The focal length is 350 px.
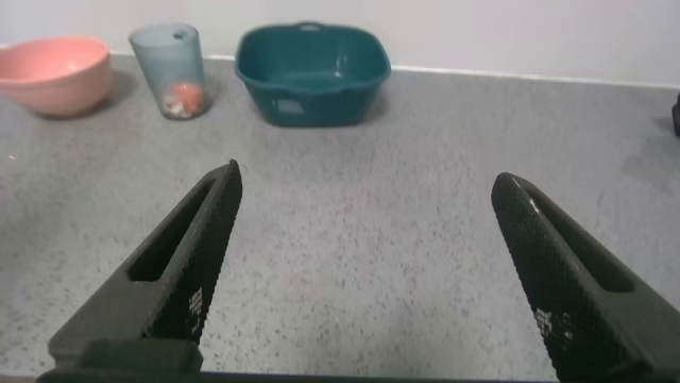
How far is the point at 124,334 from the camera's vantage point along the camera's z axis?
6.4cm

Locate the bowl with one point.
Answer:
(53, 72)

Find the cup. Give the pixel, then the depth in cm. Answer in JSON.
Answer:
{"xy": [170, 70], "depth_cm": 44.3}

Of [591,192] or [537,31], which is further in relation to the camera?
[537,31]

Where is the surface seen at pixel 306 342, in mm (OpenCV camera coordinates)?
(-25, 120, 281)

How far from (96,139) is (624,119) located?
79.8cm

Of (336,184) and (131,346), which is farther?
(336,184)

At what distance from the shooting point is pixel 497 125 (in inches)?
20.80

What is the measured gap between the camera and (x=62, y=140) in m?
0.45

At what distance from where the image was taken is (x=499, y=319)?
0.30 m

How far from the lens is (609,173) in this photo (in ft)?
1.49

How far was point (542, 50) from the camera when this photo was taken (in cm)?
61.7

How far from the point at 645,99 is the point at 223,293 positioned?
763 mm

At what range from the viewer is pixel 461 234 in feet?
1.21

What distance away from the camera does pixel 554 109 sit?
571 mm

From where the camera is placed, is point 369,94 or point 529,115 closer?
point 369,94

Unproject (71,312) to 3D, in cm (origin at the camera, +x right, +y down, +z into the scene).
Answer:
(-22.5, 9.9, 28.9)

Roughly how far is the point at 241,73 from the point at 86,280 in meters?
0.30

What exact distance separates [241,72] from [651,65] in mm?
729
